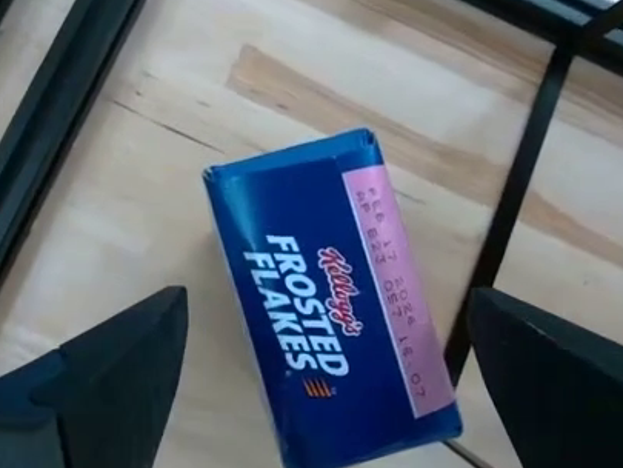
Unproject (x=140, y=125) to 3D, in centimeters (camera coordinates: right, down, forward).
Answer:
(-7.8, -5.0, 22.4)

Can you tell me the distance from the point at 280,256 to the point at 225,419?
0.142 metres

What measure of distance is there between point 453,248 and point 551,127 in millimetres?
81

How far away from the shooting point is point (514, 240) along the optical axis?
0.245 meters

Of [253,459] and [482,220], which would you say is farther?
[482,220]

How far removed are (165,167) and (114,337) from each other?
15.8cm

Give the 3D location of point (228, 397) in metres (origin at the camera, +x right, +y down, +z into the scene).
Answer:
(-0.037, 0.072, 0.220)

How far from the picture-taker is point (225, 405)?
220 mm

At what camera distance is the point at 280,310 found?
10.3 centimetres

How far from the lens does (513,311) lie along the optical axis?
0.303ft

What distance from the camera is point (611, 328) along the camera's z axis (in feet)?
0.815

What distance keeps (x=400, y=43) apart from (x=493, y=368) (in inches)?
7.45

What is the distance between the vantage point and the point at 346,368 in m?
0.104

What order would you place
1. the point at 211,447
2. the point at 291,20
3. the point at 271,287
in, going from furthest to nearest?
the point at 291,20 > the point at 211,447 > the point at 271,287

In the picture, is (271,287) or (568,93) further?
(568,93)

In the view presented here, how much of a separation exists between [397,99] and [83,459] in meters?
0.214

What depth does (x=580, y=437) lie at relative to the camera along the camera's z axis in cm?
7.4

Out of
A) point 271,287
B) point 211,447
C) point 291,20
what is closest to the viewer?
point 271,287

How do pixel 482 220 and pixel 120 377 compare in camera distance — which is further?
pixel 482 220

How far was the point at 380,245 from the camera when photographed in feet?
0.349

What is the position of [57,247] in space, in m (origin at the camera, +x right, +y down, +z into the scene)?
(-0.112, 0.006, 0.214)

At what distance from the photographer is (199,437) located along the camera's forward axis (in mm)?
217
